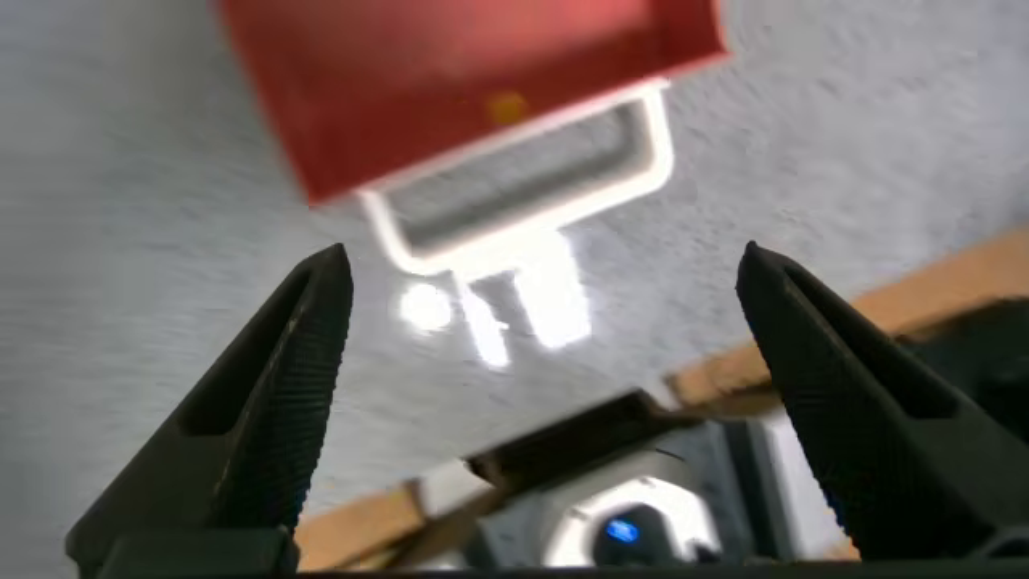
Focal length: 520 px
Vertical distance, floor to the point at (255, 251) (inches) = 0
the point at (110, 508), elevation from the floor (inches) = 9
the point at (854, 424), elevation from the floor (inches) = 9
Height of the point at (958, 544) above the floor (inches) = 10
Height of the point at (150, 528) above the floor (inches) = 9
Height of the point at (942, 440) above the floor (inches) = 9
